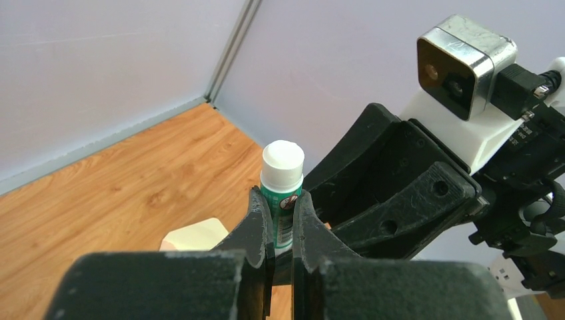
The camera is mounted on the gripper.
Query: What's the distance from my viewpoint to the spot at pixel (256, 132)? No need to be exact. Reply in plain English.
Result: Looking through the camera, the spot at pixel (256, 132) is about 0.94 m away.
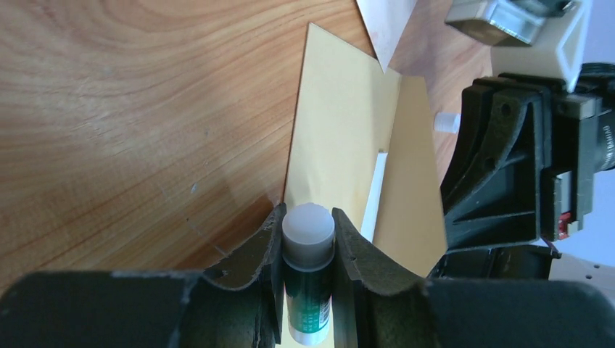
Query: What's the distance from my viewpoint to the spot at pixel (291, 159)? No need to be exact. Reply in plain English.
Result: Looking through the camera, the spot at pixel (291, 159) is about 0.15 m away.
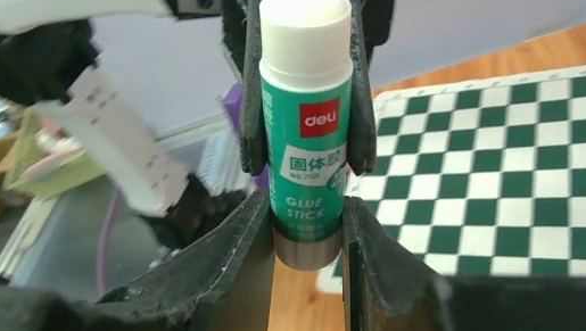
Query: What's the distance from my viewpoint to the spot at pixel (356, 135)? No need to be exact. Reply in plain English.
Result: Looking through the camera, the spot at pixel (356, 135) is about 0.11 m away.
